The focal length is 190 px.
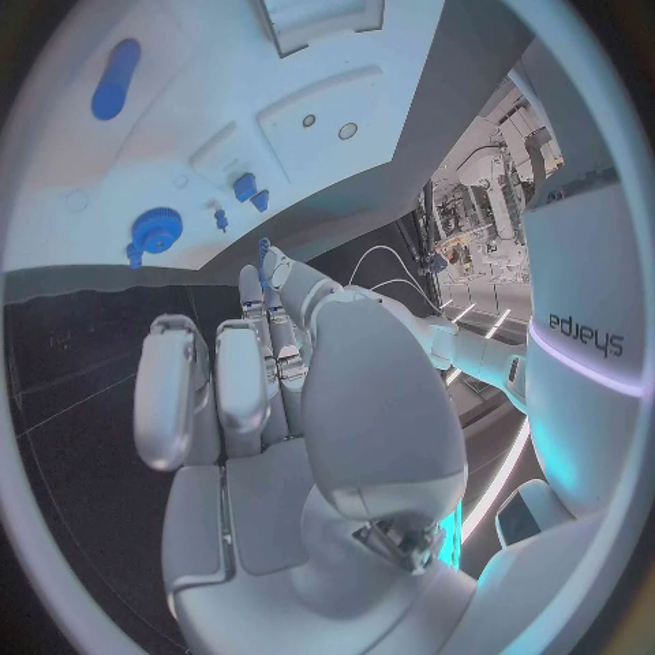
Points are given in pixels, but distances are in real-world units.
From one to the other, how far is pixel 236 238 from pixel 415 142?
327mm

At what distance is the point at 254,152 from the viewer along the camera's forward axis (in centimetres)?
13.9

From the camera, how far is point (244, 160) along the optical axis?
0.14m

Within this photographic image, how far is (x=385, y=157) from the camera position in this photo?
0.23 m

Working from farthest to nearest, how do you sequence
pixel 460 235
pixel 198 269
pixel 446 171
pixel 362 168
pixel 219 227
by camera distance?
pixel 460 235
pixel 446 171
pixel 198 269
pixel 362 168
pixel 219 227

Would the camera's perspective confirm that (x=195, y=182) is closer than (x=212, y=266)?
Yes

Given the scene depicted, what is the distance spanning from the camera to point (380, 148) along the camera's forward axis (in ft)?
0.67

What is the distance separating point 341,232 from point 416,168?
0.955 ft

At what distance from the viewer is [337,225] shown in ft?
1.57

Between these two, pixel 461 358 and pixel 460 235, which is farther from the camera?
pixel 460 235

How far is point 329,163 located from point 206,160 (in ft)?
0.49

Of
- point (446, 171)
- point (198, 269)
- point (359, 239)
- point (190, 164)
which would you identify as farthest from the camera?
point (446, 171)

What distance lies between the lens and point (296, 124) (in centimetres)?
12.9

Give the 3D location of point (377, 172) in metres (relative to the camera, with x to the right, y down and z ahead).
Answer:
(0.097, -0.217, 0.272)

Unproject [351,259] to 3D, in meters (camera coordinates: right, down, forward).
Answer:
(0.115, -0.211, 0.698)

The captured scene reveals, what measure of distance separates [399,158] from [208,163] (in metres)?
0.29

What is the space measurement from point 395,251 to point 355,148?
54.2cm

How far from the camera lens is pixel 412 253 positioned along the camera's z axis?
661 mm

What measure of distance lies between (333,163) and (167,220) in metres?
0.21

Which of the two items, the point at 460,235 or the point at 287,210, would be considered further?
the point at 460,235

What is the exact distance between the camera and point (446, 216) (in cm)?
258.4

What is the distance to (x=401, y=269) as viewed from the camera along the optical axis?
2.240 ft

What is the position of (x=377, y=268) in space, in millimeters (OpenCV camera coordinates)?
(218, -186, 692)
